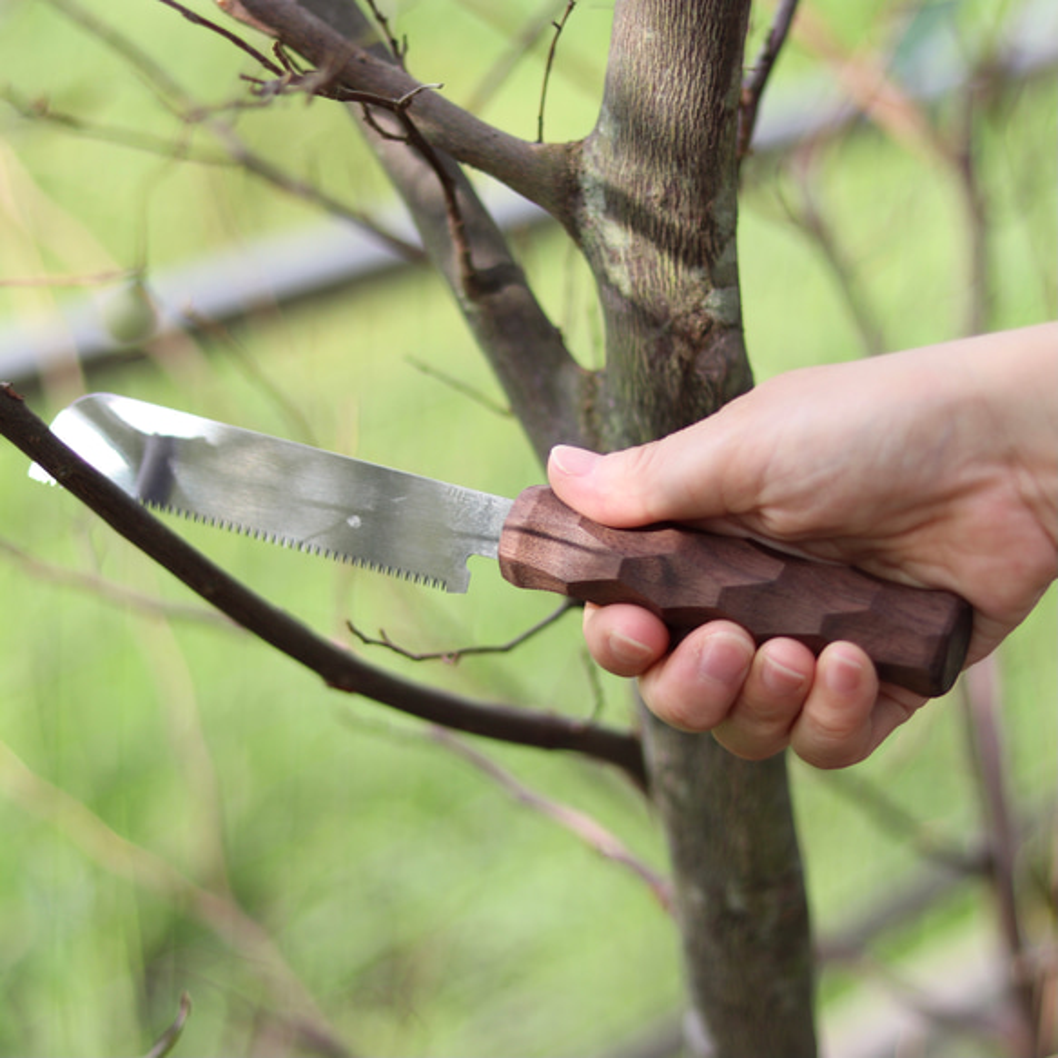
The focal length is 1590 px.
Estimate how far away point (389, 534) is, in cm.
39.1
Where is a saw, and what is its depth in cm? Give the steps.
Location: (510, 532)
Edge pixels: (60, 438), (968, 641)
Size in the image = √((968 − 60)² + (641 − 438)²) = 930 px
Actual size ≈ 22.6 cm
Distance from the camera = focal length × actual size ÷ size in the image = 1590 × 22.6 ÷ 930 = 38.6 cm
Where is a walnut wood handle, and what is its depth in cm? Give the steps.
Location: (735, 588)
Edge pixels: (503, 530), (968, 643)
Size in the image = √((968 − 503)² + (643 − 530)²) = 479 px
Actual size ≈ 11.2 cm
Distance from the camera = focal length × actual size ÷ size in the image = 1590 × 11.2 ÷ 479 = 37.2 cm
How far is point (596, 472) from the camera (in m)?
0.36
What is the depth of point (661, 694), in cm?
36.9
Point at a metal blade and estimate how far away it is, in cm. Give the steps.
Location: (285, 489)
Edge pixels: (53, 427), (496, 547)
Size in the image = √((496 − 53)² + (547 − 427)²) = 459 px
Actual size ≈ 11.2 cm
Distance from the camera = focal length × actual size ÷ size in the image = 1590 × 11.2 ÷ 459 = 38.8 cm
